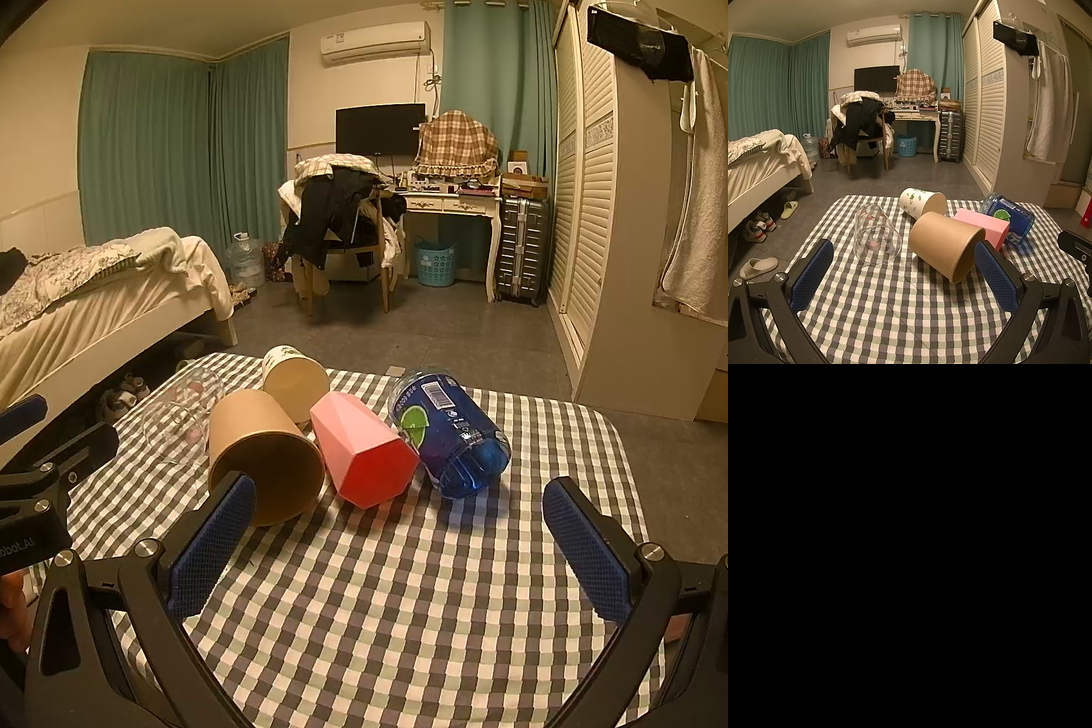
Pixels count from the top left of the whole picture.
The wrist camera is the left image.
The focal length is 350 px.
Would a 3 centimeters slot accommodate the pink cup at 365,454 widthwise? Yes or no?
no
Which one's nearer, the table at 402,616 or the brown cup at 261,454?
table
